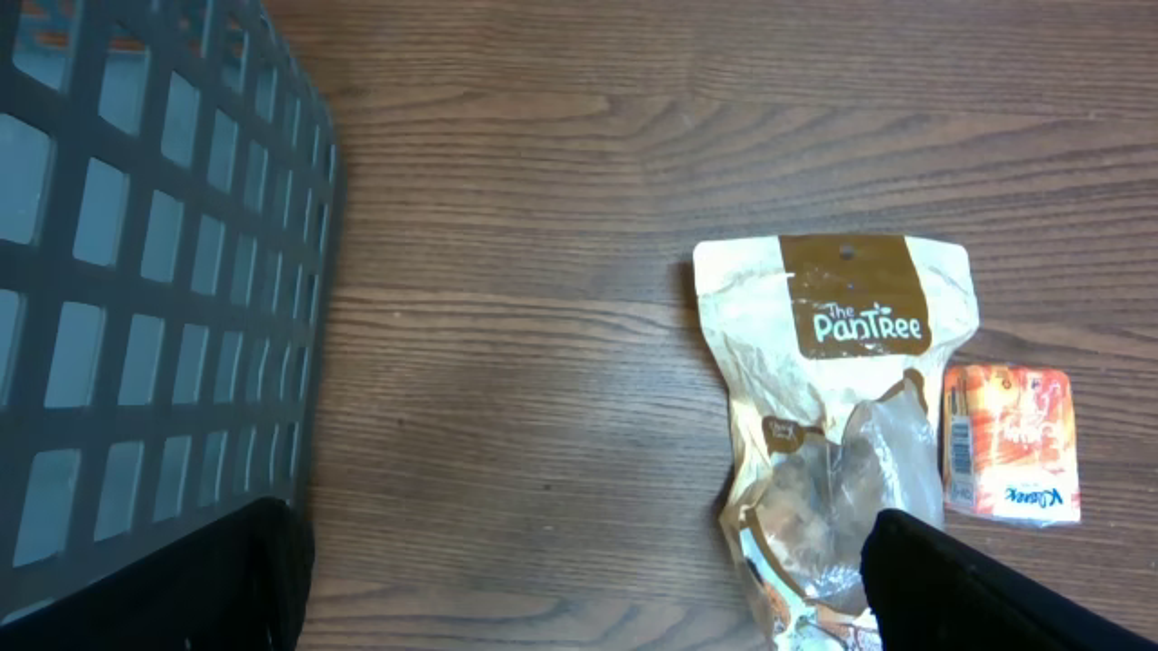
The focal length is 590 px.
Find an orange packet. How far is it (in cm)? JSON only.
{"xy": [1010, 436], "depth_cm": 29.0}
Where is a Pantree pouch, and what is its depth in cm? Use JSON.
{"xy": [838, 313], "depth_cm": 28.1}
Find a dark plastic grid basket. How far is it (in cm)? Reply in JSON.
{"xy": [174, 178], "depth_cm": 17.6}
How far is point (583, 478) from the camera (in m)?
0.321
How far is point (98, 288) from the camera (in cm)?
14.9
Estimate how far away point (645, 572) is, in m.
0.314
